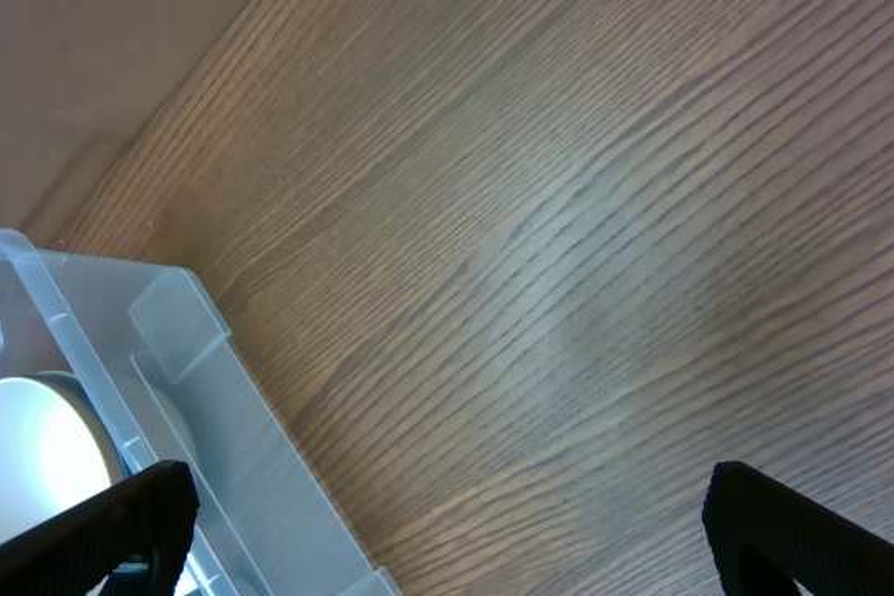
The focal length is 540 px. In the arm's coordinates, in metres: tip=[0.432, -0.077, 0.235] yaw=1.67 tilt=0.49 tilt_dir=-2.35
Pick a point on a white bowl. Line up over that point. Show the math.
White bowl: at (33, 462)
Going straight down, the gripper lands at: (574, 334)
Error right in the image ≈ -0.372 m
Error up in the image ≈ -0.103 m
Image right, in the arm's axes = (cos(yaw), sin(yaw)) = (cos(1.67), sin(1.67)) = (-0.099, 0.995)
Image up, in the arm's axes = (-sin(yaw), cos(yaw)) = (-0.995, -0.099)
Move = error right · image right + error up · image up = -0.372 · (-0.099, 0.995) + (-0.103) · (-0.995, -0.099) = (0.139, -0.360) m
Goal = tip + move = (0.432, -0.077) + (0.139, -0.360) = (0.571, -0.437) m
Distance to move = √(0.139² + (-0.360)²) = 0.386 m
Lined up before the move (within 0.02 m)? 0.386 ≥ 0.02, so no
